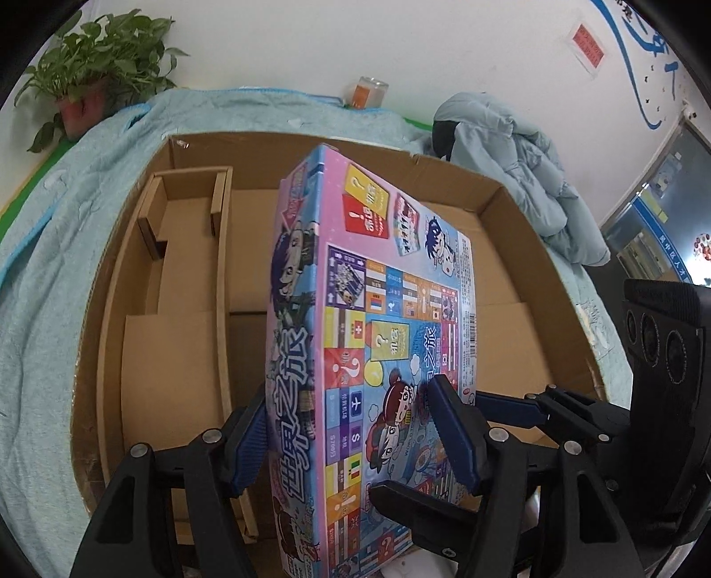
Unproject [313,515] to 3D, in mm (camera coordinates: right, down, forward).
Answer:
(-14, 70, 73)

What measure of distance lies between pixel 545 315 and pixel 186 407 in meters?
0.379

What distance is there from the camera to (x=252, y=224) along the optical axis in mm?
258

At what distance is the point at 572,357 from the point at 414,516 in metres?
0.297

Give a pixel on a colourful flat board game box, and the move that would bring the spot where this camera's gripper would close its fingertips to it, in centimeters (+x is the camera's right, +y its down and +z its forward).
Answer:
[365, 338], offset (0.3, -2.5, -3.6)

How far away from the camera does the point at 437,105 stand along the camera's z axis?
2.304 feet

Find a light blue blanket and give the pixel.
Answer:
(45,267)

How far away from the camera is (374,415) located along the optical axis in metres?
0.096

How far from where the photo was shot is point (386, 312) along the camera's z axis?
103 mm

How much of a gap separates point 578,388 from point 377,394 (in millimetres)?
301

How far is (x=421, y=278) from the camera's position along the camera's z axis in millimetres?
123

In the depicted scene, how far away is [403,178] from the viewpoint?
1.048 feet

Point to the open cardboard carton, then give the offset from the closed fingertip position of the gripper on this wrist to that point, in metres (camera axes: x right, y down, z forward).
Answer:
(511,230), offset (0.223, -0.148, 0.206)

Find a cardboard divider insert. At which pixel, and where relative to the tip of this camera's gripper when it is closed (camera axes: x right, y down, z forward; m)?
[178,276], offset (-0.129, -0.059, 0.038)

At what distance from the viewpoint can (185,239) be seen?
18.4 centimetres

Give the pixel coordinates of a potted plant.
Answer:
(98, 62)

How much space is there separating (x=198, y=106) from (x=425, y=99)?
26.58 inches

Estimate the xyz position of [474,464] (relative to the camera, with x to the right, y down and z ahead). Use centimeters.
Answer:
(3.6, 4.7, 6.7)

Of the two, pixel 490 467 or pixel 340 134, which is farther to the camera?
pixel 340 134

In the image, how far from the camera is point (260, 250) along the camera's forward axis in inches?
9.64

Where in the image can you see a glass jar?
[369,94]

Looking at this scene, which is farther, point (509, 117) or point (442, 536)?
point (509, 117)

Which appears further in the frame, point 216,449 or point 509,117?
point 509,117
